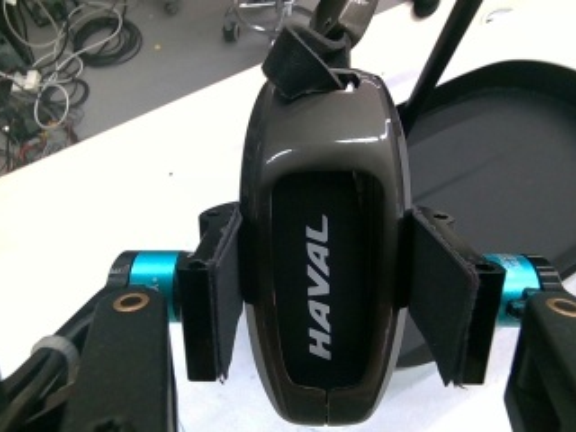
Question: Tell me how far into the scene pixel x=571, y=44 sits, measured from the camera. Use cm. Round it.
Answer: 36 cm.

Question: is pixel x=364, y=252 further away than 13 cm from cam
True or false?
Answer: False.

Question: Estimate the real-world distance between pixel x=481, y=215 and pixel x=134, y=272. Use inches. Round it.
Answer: 10 in.

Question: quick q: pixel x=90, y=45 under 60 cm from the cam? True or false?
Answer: False.

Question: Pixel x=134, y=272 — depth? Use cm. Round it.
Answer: 8 cm.

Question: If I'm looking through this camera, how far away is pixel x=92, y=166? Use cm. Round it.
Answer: 31 cm.

